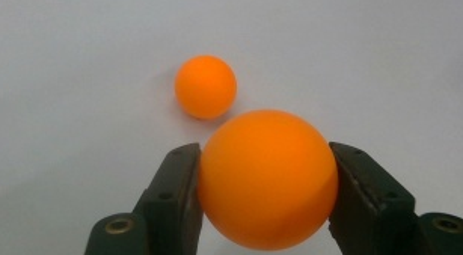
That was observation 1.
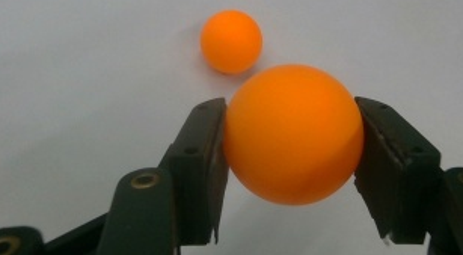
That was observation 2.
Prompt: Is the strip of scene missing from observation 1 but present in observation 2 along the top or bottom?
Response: bottom

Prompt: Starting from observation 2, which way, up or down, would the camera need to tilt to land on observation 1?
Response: up

